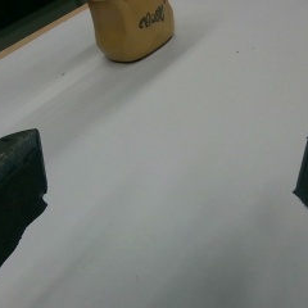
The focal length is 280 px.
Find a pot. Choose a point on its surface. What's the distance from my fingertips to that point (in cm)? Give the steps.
Where the fingertips would meet: at (163, 142), depth ≈ 10.8 cm
Pot: at (132, 28), depth ≈ 25.6 cm
Ahead = object depth - fingertip depth = 25.6 - 10.8 = 14.8 cm
Right of the fingertips ≈ -2.2 cm
Down from the fingertips ≈ -11.1 cm
Distance = √(ahead² + right² + down²) = √(14.8² + (-2.2)² + (-11.1)²) = 18.6 cm
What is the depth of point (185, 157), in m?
0.177
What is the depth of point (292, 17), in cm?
26.8
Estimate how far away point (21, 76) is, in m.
0.328
